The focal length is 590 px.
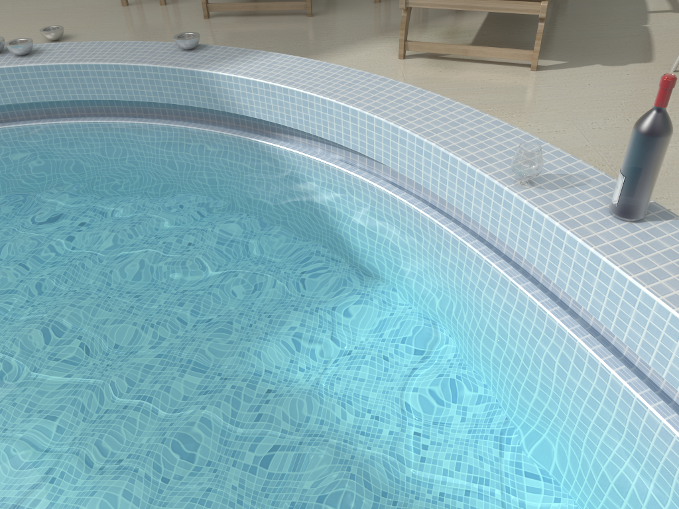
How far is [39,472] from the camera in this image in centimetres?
157

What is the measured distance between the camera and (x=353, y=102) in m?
2.55

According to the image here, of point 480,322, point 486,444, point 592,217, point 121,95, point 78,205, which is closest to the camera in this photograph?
point 486,444

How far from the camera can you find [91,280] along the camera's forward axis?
2195mm

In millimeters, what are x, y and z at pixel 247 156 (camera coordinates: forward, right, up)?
(2915, -455, 488)

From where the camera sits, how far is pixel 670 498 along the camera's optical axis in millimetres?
1441

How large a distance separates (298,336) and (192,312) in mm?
396

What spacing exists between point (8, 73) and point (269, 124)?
142 cm

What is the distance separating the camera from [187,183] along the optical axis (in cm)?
273

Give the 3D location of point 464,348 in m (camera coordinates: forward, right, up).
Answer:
(1.86, 0.39, -0.30)

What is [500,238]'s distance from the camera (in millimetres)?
2071

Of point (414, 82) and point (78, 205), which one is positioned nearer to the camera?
point (78, 205)

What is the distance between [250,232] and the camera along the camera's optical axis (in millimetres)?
2399

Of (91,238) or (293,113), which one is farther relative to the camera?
(293,113)

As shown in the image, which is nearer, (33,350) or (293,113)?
(33,350)

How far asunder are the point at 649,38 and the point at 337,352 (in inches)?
106

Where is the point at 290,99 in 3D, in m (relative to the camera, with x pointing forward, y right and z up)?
(2.75, -0.23, 0.72)

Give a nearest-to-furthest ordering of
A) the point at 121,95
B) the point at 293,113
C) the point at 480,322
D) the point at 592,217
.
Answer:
the point at 592,217
the point at 480,322
the point at 293,113
the point at 121,95

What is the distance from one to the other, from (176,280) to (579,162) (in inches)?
59.6

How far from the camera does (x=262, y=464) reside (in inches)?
61.4

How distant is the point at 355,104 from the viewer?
99.9 inches

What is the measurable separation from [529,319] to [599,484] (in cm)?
59

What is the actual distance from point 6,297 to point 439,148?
1680 millimetres
